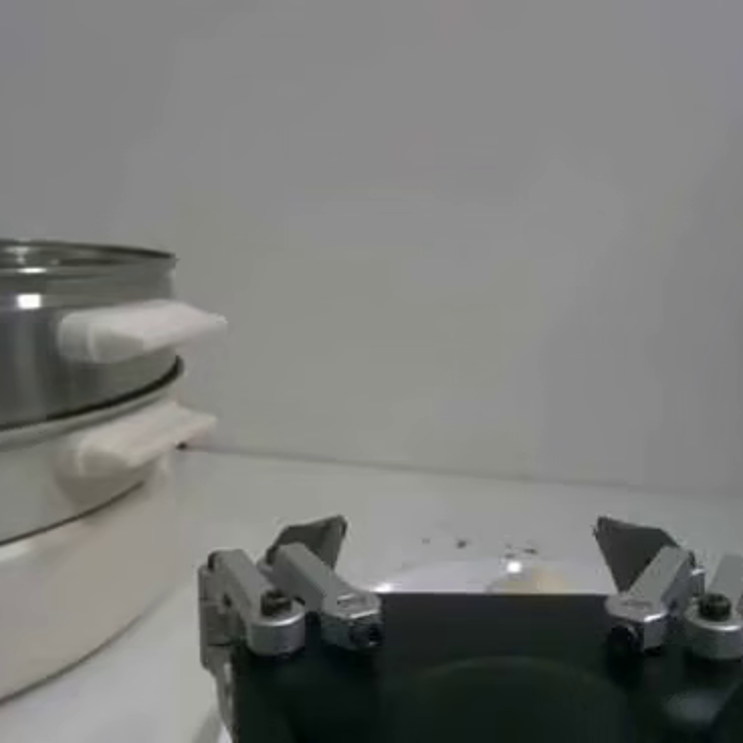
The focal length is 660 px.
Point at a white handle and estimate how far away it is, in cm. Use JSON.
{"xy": [108, 334], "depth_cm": 31.1}
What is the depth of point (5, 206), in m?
0.693
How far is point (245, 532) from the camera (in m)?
0.523
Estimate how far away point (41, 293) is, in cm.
30.2
